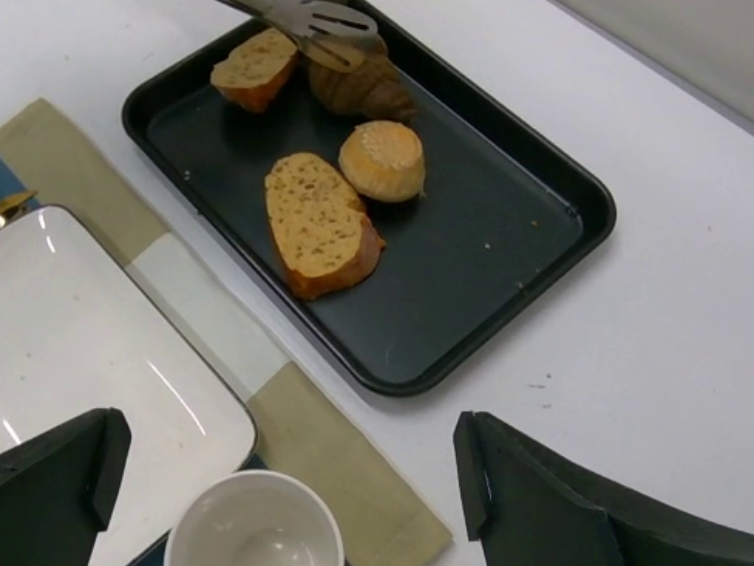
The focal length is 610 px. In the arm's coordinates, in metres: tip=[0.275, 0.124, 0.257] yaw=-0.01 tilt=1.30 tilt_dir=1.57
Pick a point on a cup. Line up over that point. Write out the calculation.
Cup: pixel (255, 560)
Where the gripper would land: (308, 532)
Error right in the picture ≈ -0.032 m
Error up in the picture ≈ -0.011 m
Picture right, in the arm's axes = (cos(yaw), sin(yaw)) = (cos(-0.01), sin(-0.01)) = (1.000, -0.010)
Picture up, in the arm's axes = (-sin(yaw), cos(yaw)) = (0.010, 1.000)
Move = error right × picture right + error up × picture up = -0.032 × (1.000, -0.010) + (-0.011) × (0.010, 1.000) = (-0.032, -0.011) m
Target = tip + move = (0.275, 0.124) + (-0.032, -0.011) = (0.243, 0.113) m
Distance to move = √((-0.032)² + (-0.011)²) = 0.034 m
Lined up to begin with (within 0.02 m)? 0.034 ≥ 0.02, so no
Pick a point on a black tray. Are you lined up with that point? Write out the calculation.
Black tray: pixel (509, 215)
Where the gripper would land: (308, 532)
Error right in the picture ≈ 0.149 m
Error up in the picture ≈ 0.237 m
Picture right, in the arm's axes = (cos(yaw), sin(yaw)) = (cos(-0.01), sin(-0.01)) = (1.000, -0.010)
Picture up, in the arm's axes = (-sin(yaw), cos(yaw)) = (0.010, 1.000)
Move = error right × picture right + error up × picture up = 0.149 × (1.000, -0.010) + 0.237 × (0.010, 1.000) = (0.151, 0.236) m
Target = tip + move = (0.275, 0.124) + (0.151, 0.236) = (0.426, 0.360) m
Distance to move = √(0.151² + 0.236²) = 0.280 m
Lined up (within 0.02 m)? 0.280 ≥ 0.02, so no
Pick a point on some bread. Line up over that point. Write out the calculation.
Bread: pixel (326, 242)
Where the gripper would land: (308, 532)
Error right in the picture ≈ 0.010 m
Error up in the picture ≈ 0.201 m
Picture right, in the arm's axes = (cos(yaw), sin(yaw)) = (cos(-0.01), sin(-0.01)) = (1.000, -0.010)
Picture up, in the arm's axes = (-sin(yaw), cos(yaw)) = (0.010, 1.000)
Move = error right × picture right + error up × picture up = 0.010 × (1.000, -0.010) + 0.201 × (0.010, 1.000) = (0.012, 0.201) m
Target = tip + move = (0.275, 0.124) + (0.012, 0.201) = (0.287, 0.325) m
Distance to move = √(0.012² + 0.201²) = 0.201 m
Lined up to begin with (within 0.02 m)? 0.201 ≥ 0.02, so no
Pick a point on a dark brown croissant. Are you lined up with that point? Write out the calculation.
Dark brown croissant: pixel (371, 92)
Where the gripper would land: (308, 532)
Error right in the picture ≈ 0.045 m
Error up in the picture ≈ 0.329 m
Picture right, in the arm's axes = (cos(yaw), sin(yaw)) = (cos(-0.01), sin(-0.01)) = (1.000, -0.010)
Picture up, in the arm's axes = (-sin(yaw), cos(yaw)) = (0.010, 1.000)
Move = error right × picture right + error up × picture up = 0.045 × (1.000, -0.010) + 0.329 × (0.010, 1.000) = (0.048, 0.329) m
Target = tip + move = (0.275, 0.124) + (0.048, 0.329) = (0.323, 0.453) m
Distance to move = √(0.048² + 0.329²) = 0.332 m
Lined up (within 0.02 m)? 0.332 ≥ 0.02, so no
